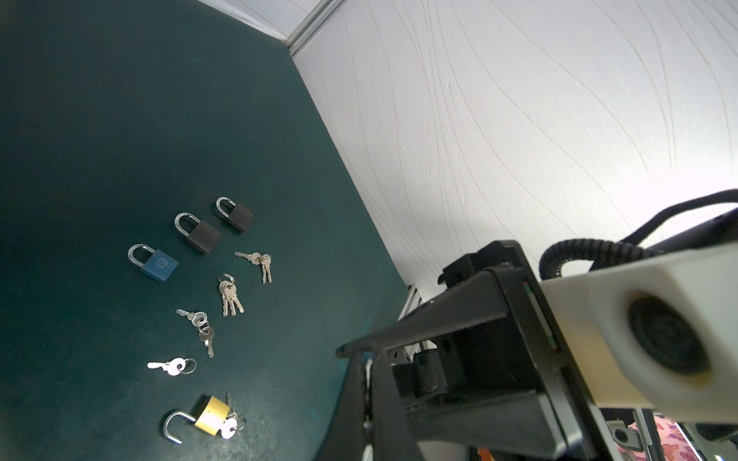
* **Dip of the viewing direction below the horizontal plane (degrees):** 28
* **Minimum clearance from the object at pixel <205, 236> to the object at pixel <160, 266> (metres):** 0.028
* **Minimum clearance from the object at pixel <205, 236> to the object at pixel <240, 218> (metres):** 0.026
